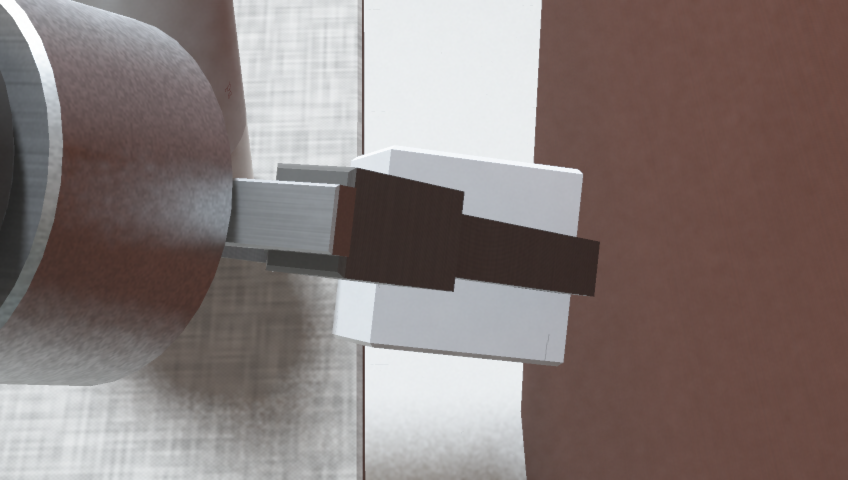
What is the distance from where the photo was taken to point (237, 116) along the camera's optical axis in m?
0.599

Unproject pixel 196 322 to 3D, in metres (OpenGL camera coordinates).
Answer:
(-0.083, -0.030, -0.598)

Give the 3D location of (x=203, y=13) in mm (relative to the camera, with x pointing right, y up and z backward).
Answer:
(-74, 76, -551)

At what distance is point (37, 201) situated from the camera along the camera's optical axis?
0.258m

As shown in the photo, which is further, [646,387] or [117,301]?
[646,387]

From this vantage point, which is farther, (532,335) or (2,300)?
(532,335)

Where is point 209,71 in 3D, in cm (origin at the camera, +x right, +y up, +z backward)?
(-7.5, 5.9, -56.8)

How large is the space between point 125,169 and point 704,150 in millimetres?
288

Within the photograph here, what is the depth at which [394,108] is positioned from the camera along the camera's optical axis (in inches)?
67.40

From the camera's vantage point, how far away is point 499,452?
4.597 feet

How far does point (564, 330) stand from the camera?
40.4 centimetres

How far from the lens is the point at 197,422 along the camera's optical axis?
0.566 meters

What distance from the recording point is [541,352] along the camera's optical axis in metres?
0.402

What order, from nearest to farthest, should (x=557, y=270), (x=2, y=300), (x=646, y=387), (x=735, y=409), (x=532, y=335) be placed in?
(x=2, y=300) → (x=557, y=270) → (x=532, y=335) → (x=735, y=409) → (x=646, y=387)

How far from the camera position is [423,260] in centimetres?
30.9

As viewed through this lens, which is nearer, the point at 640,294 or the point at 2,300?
the point at 2,300

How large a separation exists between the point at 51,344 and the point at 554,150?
30.93 inches

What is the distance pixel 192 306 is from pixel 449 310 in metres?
0.115

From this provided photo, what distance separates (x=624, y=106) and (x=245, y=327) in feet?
0.686

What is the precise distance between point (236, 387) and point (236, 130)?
0.096m

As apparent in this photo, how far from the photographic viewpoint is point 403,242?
30.3cm

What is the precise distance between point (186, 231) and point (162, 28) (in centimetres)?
27.0

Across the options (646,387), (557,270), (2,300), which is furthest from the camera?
(646,387)
